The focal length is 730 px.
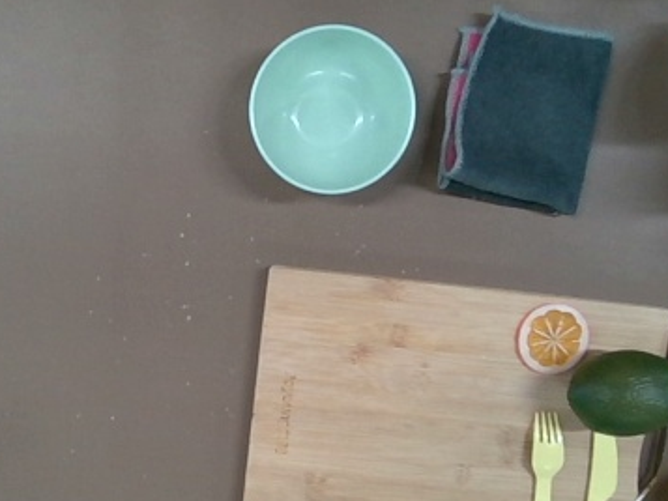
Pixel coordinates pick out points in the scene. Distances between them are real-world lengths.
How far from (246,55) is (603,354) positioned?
0.375 meters

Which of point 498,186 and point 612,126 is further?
point 612,126

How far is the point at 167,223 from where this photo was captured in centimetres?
58.1

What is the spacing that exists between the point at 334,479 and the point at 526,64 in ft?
1.199

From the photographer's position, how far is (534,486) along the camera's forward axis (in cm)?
62.0

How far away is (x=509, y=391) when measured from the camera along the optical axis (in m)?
0.609

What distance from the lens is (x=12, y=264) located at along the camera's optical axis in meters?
0.571

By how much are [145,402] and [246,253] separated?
0.154 metres

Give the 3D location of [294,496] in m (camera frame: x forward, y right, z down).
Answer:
(0.601, -0.033, 0.207)

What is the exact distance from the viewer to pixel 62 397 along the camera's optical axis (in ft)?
1.924

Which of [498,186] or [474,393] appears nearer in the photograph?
[498,186]

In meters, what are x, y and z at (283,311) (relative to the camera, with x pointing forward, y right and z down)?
(0.583, -0.042, 0.049)

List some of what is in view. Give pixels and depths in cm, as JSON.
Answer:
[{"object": "cutting board", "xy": [451, 410], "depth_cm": 60.6}]

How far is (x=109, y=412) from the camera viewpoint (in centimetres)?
59.2

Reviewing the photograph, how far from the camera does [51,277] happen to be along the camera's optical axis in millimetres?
576

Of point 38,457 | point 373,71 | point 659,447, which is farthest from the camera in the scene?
point 659,447

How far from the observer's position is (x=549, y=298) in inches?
23.81

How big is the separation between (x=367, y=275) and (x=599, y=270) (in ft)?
0.633
